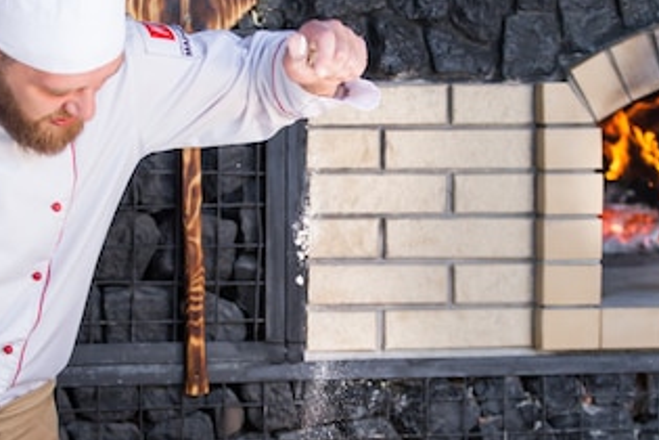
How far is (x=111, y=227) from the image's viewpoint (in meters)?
5.14

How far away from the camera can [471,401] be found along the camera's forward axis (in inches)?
211

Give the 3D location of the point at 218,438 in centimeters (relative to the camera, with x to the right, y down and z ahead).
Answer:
(-28, 55, 521)

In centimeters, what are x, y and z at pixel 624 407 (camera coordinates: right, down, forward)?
(77, 49, 544)

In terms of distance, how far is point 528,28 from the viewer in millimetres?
5322

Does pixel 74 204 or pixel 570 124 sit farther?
pixel 570 124

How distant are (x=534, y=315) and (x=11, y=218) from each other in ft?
6.08

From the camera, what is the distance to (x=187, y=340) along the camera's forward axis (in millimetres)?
5135

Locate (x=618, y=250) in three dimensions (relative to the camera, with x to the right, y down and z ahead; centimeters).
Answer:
(85, 9, 612)

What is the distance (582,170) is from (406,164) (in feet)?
1.48

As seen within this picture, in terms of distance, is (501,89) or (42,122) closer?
(42,122)

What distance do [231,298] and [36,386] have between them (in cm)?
113

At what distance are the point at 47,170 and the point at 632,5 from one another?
199 cm

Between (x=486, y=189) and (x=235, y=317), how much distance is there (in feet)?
2.36

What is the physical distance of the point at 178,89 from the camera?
425cm

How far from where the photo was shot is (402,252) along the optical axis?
5283mm

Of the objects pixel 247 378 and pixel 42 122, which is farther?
pixel 247 378

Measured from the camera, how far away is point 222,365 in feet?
17.0

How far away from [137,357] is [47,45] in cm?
159

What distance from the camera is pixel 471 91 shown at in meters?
5.30

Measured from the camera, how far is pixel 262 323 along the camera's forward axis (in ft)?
17.1
